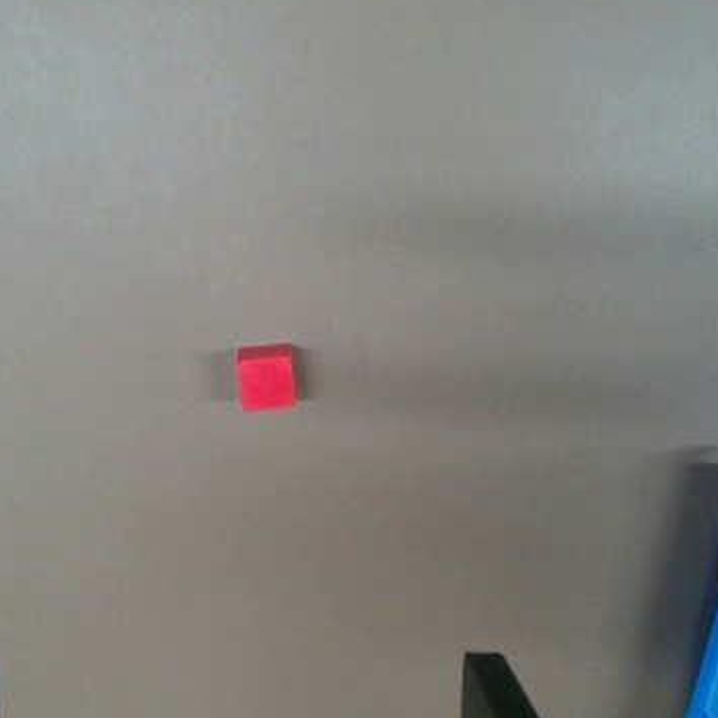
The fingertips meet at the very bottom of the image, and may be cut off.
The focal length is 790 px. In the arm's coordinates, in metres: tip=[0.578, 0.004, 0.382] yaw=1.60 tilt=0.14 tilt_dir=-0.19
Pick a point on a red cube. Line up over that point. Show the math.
Red cube: at (268, 386)
Going straight down, the gripper lands at: (282, 380)
Offset right in the picture ≈ -0.009 m
Offset up in the picture ≈ -0.004 m
Picture right, in the arm's axes = (cos(yaw), sin(yaw)) = (cos(1.60), sin(1.60)) = (-0.029, 1.000)
Picture up, in the arm's axes = (-sin(yaw), cos(yaw)) = (-1.000, -0.029)
Move = offset right × picture right + offset up × picture up = -0.009 × (-0.029, 1.000) + (-0.004) × (-1.000, -0.029) = (0.004, -0.009) m
Goal = tip + move = (0.578, 0.004) + (0.004, -0.009) = (0.582, -0.005) m
Distance to move = √(0.004² + (-0.009)²) = 0.010 m
Lined up before moving (within 0.02 m)? 0.010 < 0.02, so yes
